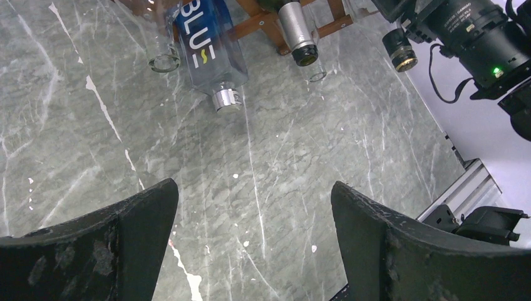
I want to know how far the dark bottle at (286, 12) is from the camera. Roughly 31cm.
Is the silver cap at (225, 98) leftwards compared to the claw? yes
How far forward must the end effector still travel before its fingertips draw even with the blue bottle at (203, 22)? About 25cm.
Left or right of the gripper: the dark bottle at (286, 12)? Going by the photo, right.
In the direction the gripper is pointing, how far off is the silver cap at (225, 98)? Something like 18cm.
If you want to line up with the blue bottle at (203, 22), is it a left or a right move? I'm going with left.
